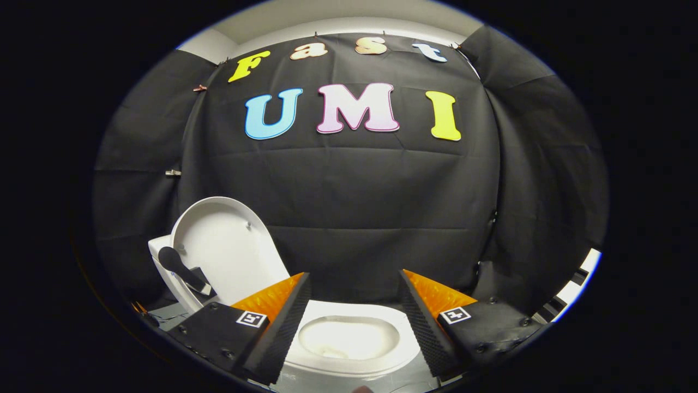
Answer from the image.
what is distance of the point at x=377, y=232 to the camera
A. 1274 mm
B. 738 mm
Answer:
B
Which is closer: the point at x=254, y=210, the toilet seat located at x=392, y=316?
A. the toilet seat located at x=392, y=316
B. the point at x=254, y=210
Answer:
A
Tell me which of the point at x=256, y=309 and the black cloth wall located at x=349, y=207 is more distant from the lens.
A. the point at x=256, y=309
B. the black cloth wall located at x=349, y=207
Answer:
B
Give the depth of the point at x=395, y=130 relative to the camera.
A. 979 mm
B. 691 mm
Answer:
B
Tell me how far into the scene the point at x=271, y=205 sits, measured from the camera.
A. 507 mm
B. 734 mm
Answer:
B
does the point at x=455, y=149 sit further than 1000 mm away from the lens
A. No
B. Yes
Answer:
A
